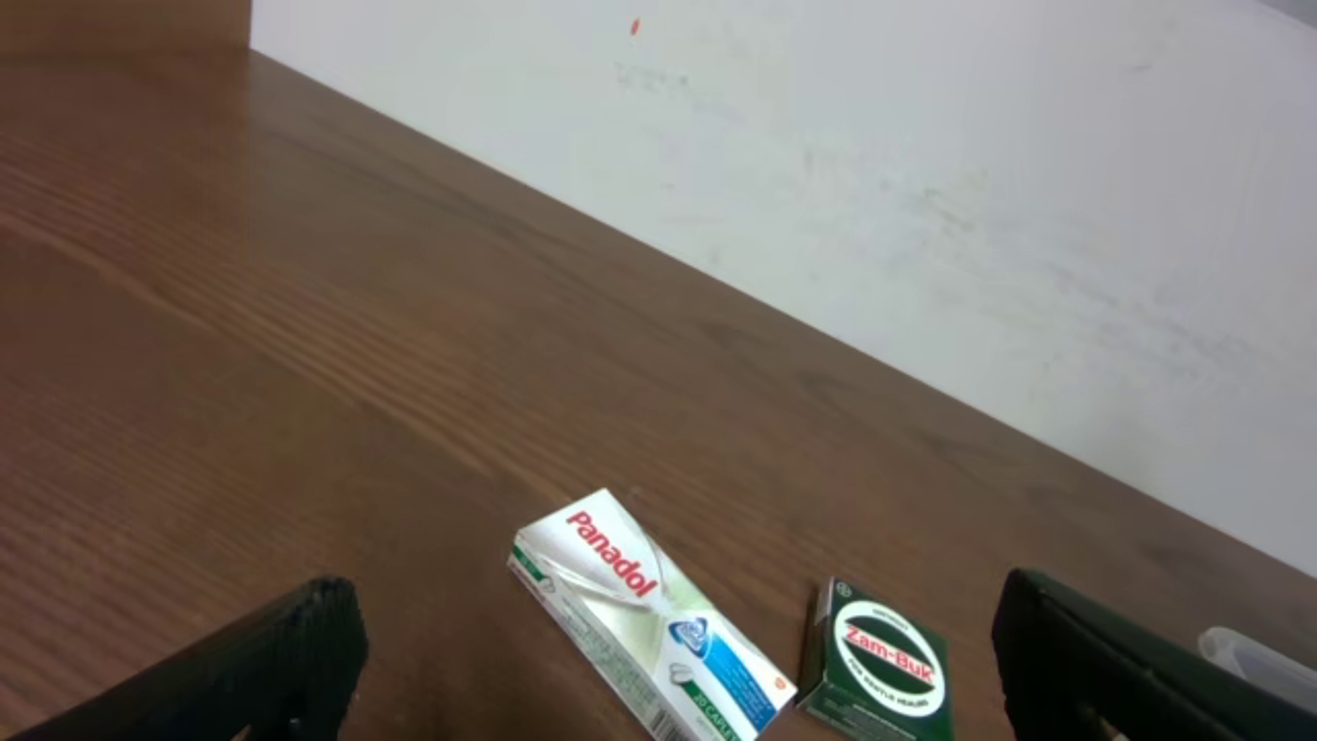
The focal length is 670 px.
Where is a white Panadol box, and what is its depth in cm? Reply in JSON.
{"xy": [702, 688], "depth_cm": 24.5}
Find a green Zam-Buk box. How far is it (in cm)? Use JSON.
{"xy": [875, 690], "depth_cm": 28.0}
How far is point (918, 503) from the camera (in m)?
0.448
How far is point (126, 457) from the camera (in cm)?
26.6
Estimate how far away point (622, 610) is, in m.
0.260
